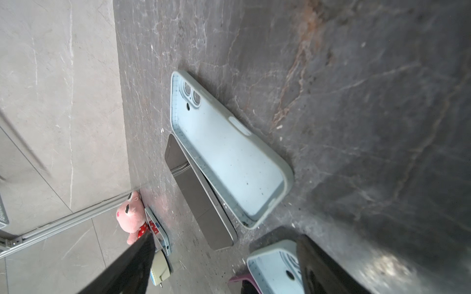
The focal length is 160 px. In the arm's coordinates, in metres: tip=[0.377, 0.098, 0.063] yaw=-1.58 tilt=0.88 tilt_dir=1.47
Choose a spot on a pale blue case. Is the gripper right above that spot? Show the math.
Pale blue case: at (251, 178)
Spot straight below the gripper: (273, 202)
Gap right in the picture ≈ -0.025 m
Gap up in the picture ≈ 0.008 m
Picture right, in the arm's axes = (cos(yaw), sin(yaw)) = (cos(-1.58), sin(-1.58)) = (-0.009, -1.000)
Picture up, in the arm's axes = (-sin(yaw), cos(yaw)) = (1.000, -0.009)
Move = gap right × picture right + gap up × picture up = -0.025 × (-0.009, -1.000) + 0.008 × (1.000, -0.009) = (0.008, 0.025) m
Goal = tip + move = (0.377, 0.098) + (0.008, 0.025) = (0.385, 0.123) m
Length of the move = √(0.008² + 0.025²) = 0.026 m
Lined up (within 0.02 m)? 0.026 ≥ 0.02, so no
